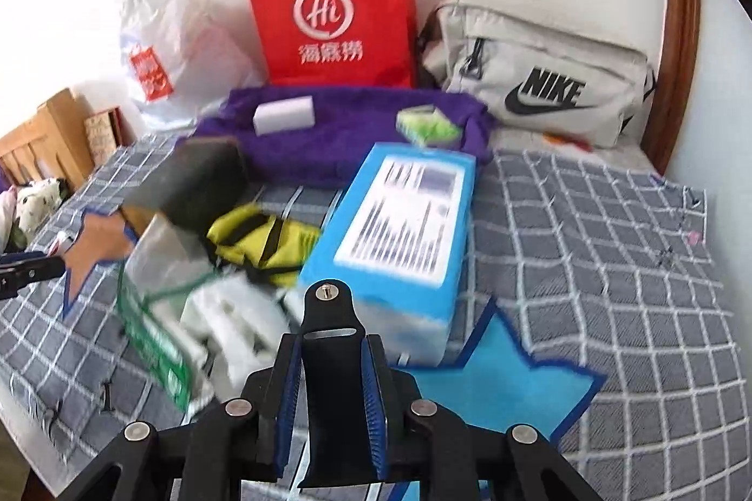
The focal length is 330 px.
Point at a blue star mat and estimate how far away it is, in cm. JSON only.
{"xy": [492, 378], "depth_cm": 18.1}
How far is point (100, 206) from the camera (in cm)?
38.8
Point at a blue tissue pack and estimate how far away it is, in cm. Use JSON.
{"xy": [405, 237], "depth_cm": 19.6}
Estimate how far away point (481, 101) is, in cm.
38.0
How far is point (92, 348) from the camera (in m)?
0.233
